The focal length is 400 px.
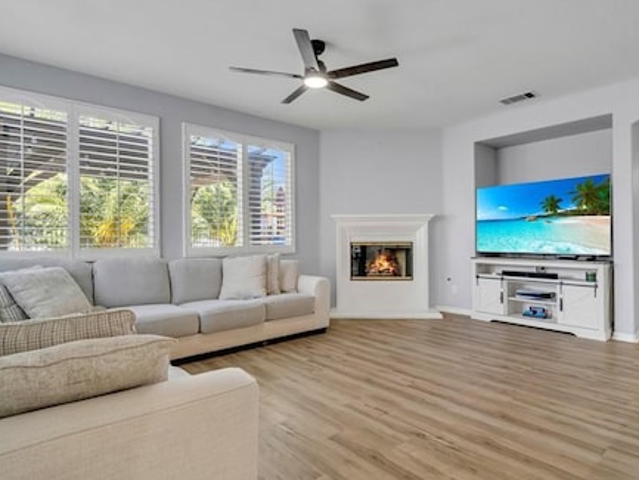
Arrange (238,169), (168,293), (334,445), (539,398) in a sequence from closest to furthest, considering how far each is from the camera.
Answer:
(334,445) → (539,398) → (168,293) → (238,169)

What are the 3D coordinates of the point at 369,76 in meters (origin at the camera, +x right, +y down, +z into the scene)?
(0.48, -1.57, 3.80)

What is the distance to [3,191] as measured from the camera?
11.5ft

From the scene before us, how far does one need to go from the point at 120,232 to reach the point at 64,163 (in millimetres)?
795

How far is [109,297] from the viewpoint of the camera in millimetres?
3712

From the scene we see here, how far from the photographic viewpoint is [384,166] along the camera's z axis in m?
5.79

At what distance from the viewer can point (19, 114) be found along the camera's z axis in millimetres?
3574

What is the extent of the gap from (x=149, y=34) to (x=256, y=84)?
1.18 metres

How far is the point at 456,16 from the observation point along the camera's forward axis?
109 inches

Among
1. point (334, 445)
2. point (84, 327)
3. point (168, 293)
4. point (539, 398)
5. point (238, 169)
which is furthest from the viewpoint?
point (238, 169)

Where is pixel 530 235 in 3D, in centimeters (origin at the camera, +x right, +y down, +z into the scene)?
(253, -6, 472)

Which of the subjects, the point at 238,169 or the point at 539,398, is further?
the point at 238,169

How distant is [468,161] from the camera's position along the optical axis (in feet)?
17.7

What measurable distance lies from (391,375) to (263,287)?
1.78 metres

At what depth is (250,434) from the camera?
4.22 feet

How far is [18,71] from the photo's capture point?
11.7 ft

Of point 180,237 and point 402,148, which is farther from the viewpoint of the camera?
point 402,148

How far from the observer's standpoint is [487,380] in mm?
2973

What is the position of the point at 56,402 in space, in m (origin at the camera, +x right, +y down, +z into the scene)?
(-0.68, 0.42, 1.08)

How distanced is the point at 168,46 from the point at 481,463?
356 centimetres

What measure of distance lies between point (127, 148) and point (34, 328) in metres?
3.30

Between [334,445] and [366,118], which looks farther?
[366,118]

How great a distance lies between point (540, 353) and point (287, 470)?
110 inches
